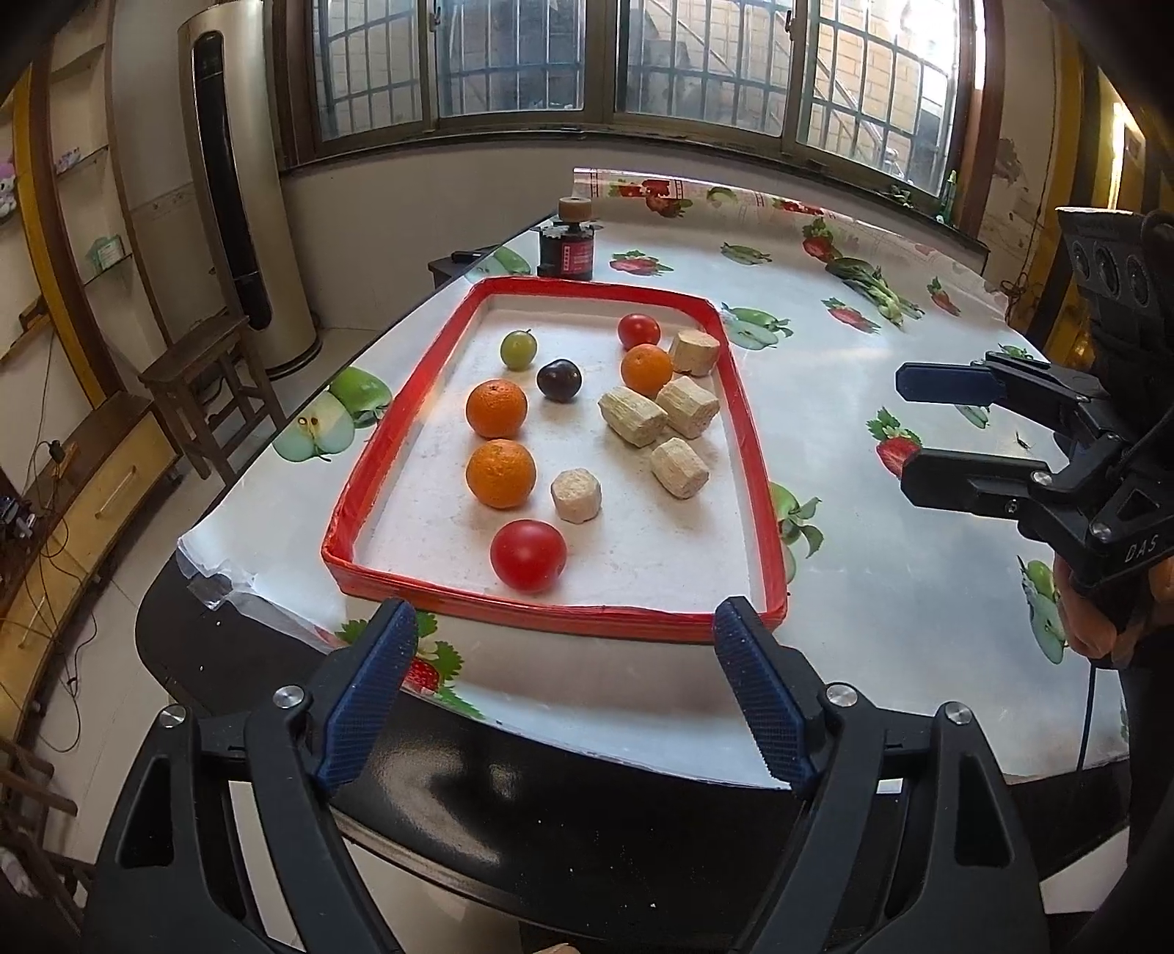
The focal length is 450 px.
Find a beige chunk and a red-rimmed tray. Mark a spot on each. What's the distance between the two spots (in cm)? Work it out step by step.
Beige chunk: at (679, 468), depth ≈ 22.9 cm
Red-rimmed tray: at (409, 531), depth ≈ 22.2 cm
Gap in the image plane ≈ 14.2 cm
Depth gap = 22.9 − 22.2 = 0.7 cm
Distance = √(gap in the image plane² + depth gap²) = √(14.2² + 0.7²) = 14.2 cm
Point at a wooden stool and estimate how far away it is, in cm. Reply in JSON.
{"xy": [218, 336], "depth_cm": 107.2}
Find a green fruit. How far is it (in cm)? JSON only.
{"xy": [360, 392], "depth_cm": 28.6}
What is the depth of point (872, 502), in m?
0.243
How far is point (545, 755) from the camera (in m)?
0.146
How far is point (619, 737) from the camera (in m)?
0.155
